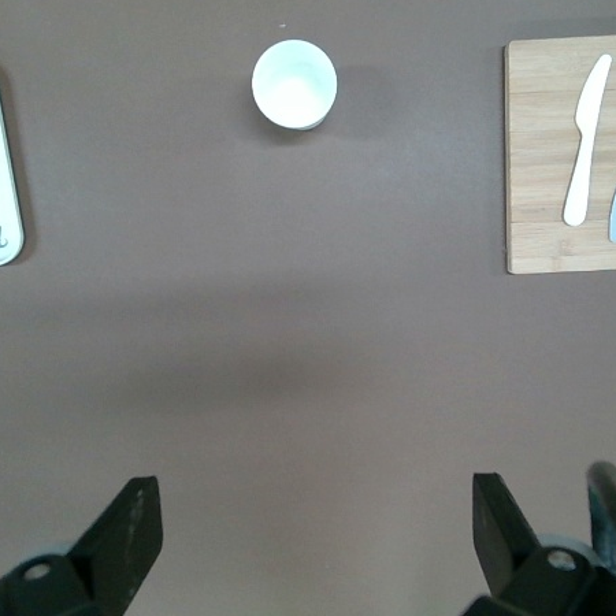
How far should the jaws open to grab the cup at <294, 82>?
3.0 in
